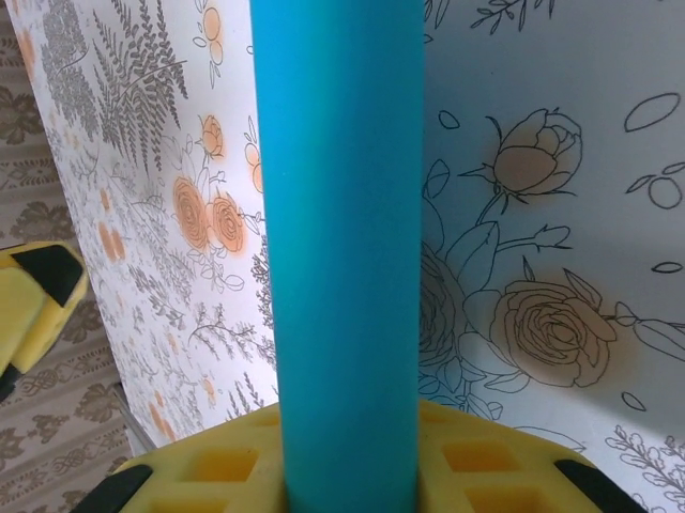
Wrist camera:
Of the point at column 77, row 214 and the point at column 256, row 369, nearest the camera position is the point at column 256, row 369.
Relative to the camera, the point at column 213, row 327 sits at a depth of 9.8 in.
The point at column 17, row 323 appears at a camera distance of 5.7 in.
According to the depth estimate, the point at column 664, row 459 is 3.3 in from the camera.
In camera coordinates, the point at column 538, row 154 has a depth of 3.3 in.
